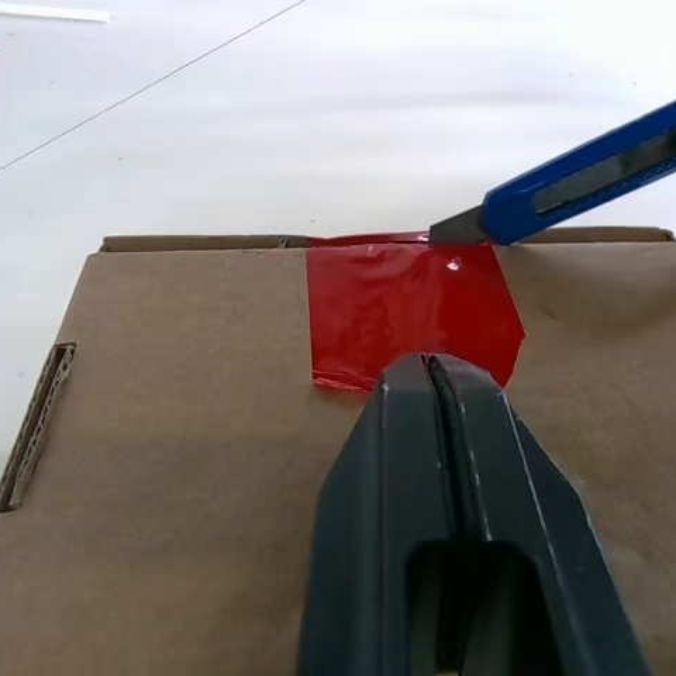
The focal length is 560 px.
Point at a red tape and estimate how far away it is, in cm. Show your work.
Location: (410, 302)
Endpoints: (310, 318), (516, 306)
Apparent span = sqrt((516 - 310)^2 + (318 - 306)^2) = 206 px
True span ≈ 4.7 cm
Distance from the camera = focal length * true span / apparent span = 560 * 4.7 / 206 = 12.8 cm
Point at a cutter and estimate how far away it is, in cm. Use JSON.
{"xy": [635, 145], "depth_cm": 13.5}
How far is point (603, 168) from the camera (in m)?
0.139
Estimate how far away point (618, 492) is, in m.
0.098
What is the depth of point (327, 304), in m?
0.122
